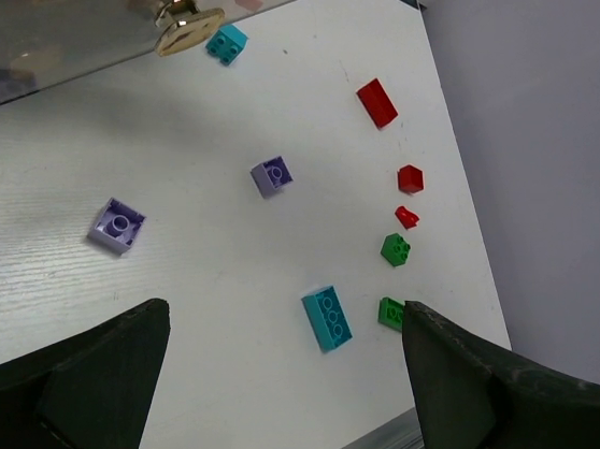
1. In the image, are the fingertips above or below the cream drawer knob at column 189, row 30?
Below.
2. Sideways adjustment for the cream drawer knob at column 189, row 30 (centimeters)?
Left 4.8 cm.
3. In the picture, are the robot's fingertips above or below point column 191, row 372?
Above.
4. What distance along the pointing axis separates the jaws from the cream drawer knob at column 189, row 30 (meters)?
Approx. 0.131 m.
